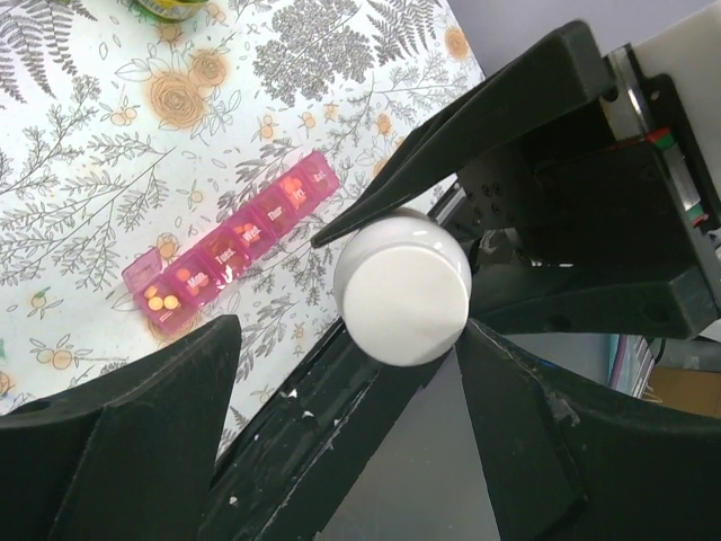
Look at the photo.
Operator: delta depth point (332, 327) vs point (186, 200), in cm?
Robot: 8
Operator: please estimate depth for point (684, 65)
Answer in cm.
Robot: 12
Operator: Is point (690, 247) in front of point (399, 38), as seen from the camera? Reply YES or NO.
Robot: YES.
Operator: Please identify which of point (554, 512) and point (517, 161) is nearest the camera.
Robot: point (554, 512)
